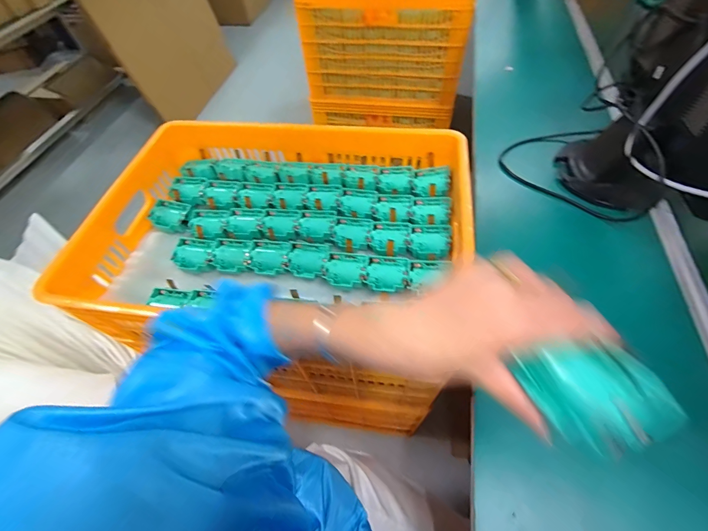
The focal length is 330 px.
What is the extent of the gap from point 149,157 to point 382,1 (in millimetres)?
1003

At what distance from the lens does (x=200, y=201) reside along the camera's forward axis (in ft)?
2.34

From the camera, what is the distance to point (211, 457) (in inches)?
8.96

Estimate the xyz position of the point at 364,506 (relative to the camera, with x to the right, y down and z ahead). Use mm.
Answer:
(16, 370, 503)

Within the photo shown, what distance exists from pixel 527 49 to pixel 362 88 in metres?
0.65

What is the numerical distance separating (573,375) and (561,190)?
560 mm

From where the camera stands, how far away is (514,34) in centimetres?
123.8

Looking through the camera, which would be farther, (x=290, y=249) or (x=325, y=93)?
(x=325, y=93)

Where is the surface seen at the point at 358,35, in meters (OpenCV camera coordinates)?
(0.018, -0.886, 1.268)

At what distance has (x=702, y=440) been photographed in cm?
40.0

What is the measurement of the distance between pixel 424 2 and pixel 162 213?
1.12m

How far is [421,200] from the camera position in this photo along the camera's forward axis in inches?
25.82

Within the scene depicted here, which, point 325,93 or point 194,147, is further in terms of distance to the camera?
point 325,93

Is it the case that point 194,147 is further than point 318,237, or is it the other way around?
point 194,147

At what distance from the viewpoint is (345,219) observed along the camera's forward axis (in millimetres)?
659

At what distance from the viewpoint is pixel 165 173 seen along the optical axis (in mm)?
736

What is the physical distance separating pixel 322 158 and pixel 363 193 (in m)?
0.14

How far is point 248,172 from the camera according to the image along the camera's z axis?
2.399 ft

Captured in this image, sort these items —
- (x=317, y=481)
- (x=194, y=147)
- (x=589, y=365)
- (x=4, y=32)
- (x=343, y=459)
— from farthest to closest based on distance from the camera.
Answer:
(x=4, y=32), (x=194, y=147), (x=343, y=459), (x=317, y=481), (x=589, y=365)

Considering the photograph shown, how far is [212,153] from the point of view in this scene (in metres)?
0.78

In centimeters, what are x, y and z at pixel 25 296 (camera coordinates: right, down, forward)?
(-74.0, 7.1, 74.1)

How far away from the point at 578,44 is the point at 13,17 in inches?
84.28

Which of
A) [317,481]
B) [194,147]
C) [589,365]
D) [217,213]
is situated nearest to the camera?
[589,365]
